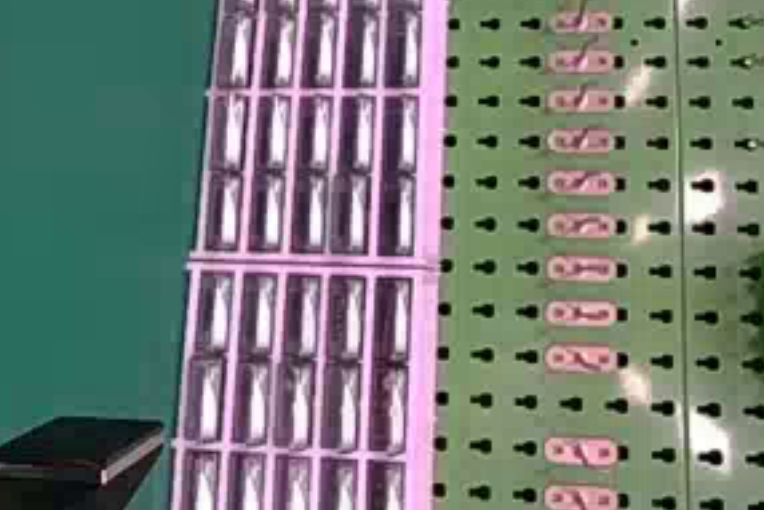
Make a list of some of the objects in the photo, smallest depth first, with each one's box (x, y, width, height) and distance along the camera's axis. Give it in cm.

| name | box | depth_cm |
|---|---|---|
| pink pegboard hook | [545, 438, 75, 32] | 62.5 |
| pink pegboard hook | [545, 344, 72, 30] | 64.2 |
| pink pegboard hook | [545, 299, 72, 29] | 64.8 |
| pink pegboard hook | [548, 256, 74, 27] | 65.9 |
| pink pegboard hook | [548, 214, 66, 26] | 66.6 |
| pink pegboard hook | [548, 171, 72, 27] | 67.3 |
| pink pegboard hook | [548, 128, 69, 27] | 68.0 |
| pink pegboard hook | [548, 85, 66, 27] | 68.5 |
| pink pegboard hook | [548, 35, 66, 40] | 69.0 |

